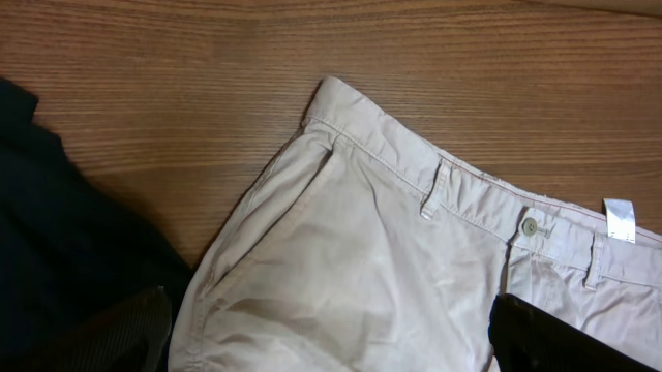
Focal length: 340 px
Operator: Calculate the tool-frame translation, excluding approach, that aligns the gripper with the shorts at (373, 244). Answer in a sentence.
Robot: Aligning the claw with the shorts at (373, 244) in gripper coordinates takes 3.6 centimetres to the right and 10.2 centimetres down.
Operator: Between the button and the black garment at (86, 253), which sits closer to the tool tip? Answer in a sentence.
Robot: Closer one's the black garment.
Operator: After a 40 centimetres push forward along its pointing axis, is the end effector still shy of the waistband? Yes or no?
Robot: No
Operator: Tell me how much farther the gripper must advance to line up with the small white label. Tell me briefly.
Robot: 22.6 centimetres from the fingertips.
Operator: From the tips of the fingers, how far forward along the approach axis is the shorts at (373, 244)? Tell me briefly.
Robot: 17.1 centimetres ahead.
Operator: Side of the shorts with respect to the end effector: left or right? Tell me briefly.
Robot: right
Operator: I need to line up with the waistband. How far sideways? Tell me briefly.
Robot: 15.5 centimetres to the right, roughly.
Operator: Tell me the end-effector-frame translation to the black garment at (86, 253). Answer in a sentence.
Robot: You'd move 17.3 centimetres to the left, 7.3 centimetres down and 11.9 centimetres forward.
